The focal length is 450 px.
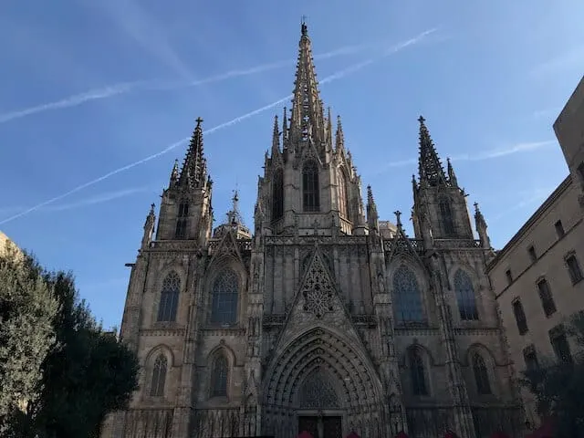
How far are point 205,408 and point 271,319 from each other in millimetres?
6305

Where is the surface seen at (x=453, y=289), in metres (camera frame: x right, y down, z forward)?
(10.99, 4.80, 30.42)

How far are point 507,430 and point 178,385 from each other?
19326 mm

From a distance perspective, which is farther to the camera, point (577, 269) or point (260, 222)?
point (260, 222)

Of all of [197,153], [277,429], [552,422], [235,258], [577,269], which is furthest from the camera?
[197,153]

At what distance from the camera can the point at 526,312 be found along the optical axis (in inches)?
925

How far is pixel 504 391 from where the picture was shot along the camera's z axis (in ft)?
88.3

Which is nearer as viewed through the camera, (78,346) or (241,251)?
(78,346)

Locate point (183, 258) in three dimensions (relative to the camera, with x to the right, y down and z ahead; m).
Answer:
(-7.58, 2.78, 31.42)

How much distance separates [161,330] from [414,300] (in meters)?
16.7

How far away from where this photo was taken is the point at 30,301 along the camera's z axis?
1486 centimetres

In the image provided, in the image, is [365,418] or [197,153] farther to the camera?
[197,153]

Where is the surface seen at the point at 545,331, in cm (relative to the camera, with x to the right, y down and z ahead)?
(1221, 544, 2162)

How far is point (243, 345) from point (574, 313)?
59.2ft

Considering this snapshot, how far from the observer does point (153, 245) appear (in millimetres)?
32500

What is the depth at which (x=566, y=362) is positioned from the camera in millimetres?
16312

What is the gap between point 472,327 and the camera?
28.9 m

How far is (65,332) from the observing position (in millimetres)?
16469

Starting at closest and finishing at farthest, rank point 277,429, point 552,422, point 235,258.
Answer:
point 552,422, point 277,429, point 235,258

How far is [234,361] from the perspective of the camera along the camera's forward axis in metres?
27.6

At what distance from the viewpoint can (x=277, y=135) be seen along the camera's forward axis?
4041 centimetres

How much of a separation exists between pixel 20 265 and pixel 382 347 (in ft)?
61.5

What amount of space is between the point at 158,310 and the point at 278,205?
12586 millimetres
